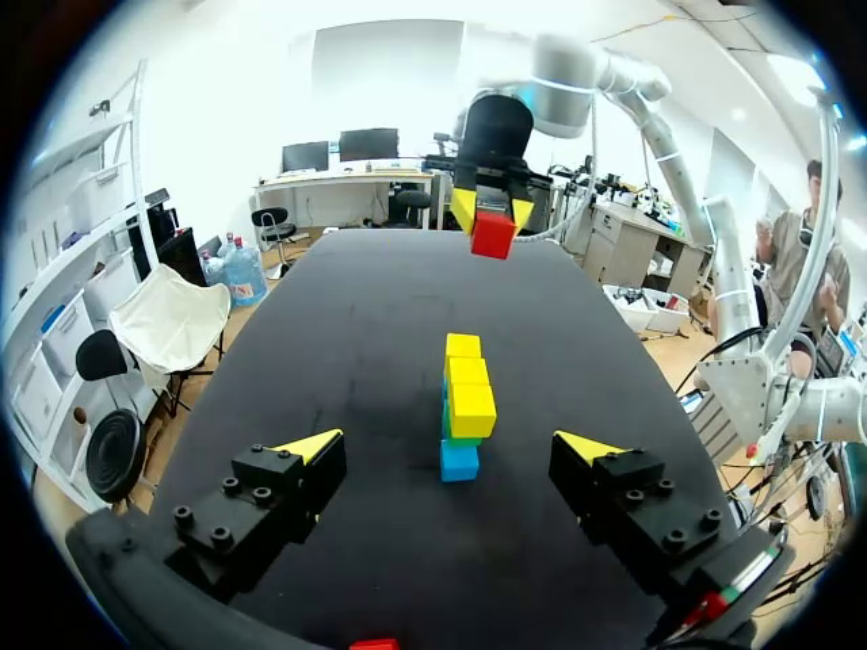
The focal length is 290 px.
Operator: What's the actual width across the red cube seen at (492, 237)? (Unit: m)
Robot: 0.03 meters.
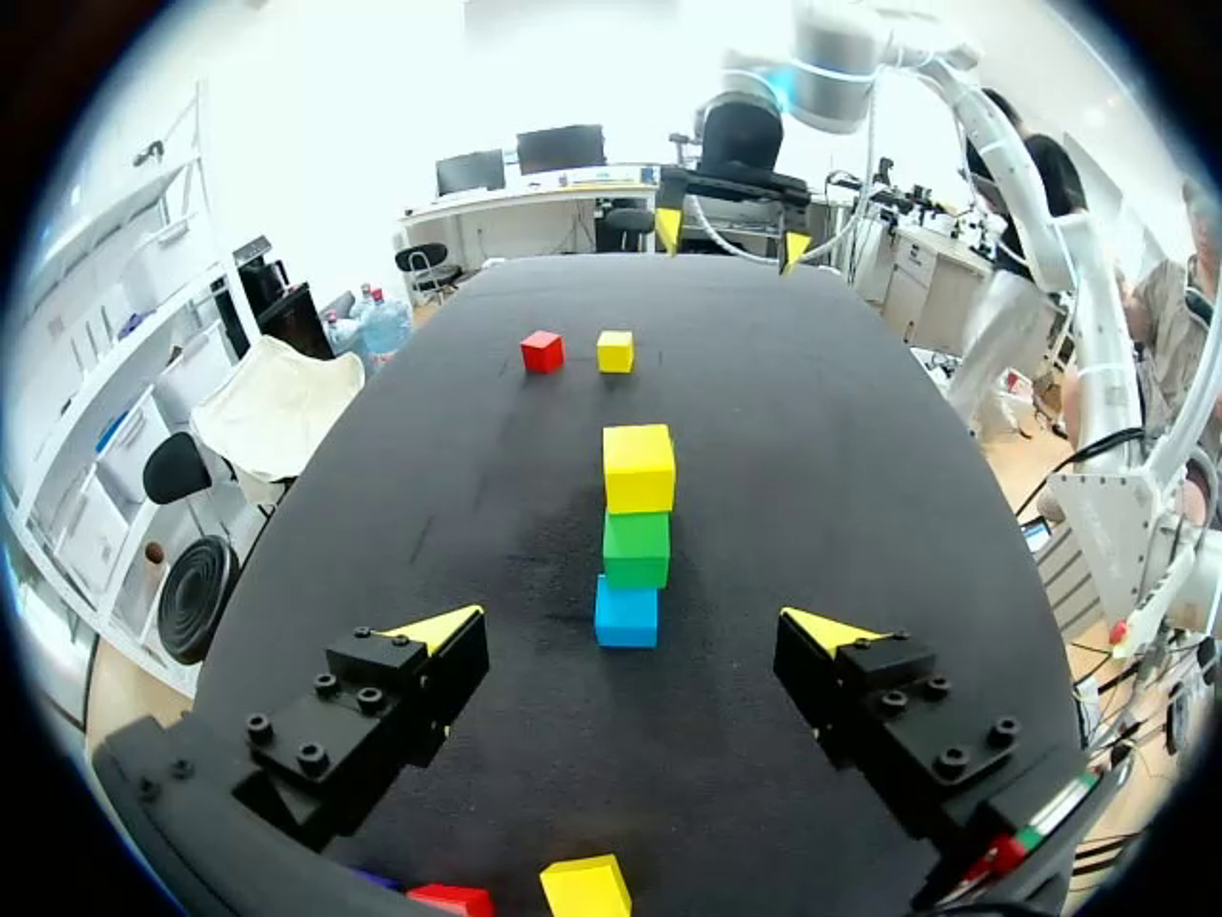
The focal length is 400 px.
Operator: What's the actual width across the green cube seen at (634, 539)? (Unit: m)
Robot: 0.03 meters.
